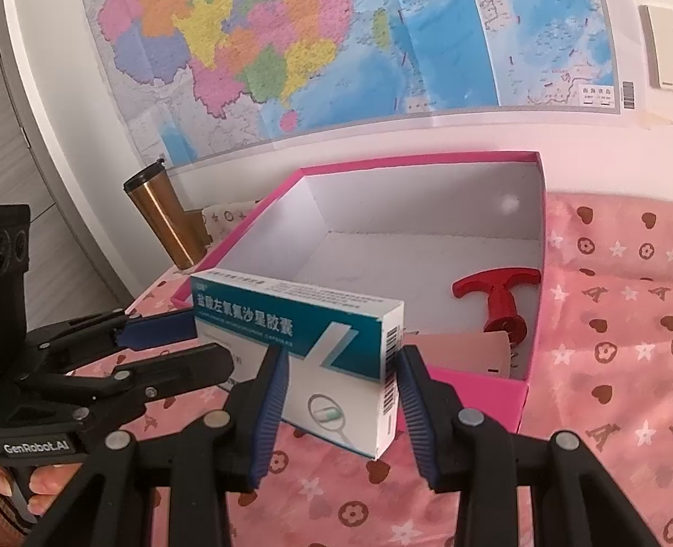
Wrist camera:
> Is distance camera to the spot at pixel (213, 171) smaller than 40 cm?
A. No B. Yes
A
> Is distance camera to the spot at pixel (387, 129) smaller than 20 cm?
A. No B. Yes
A
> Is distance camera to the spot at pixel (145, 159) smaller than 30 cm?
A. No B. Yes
A
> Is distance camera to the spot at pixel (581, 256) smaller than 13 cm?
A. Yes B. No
B
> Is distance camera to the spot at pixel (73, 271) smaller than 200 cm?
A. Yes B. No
A
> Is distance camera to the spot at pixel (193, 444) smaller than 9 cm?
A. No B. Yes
B
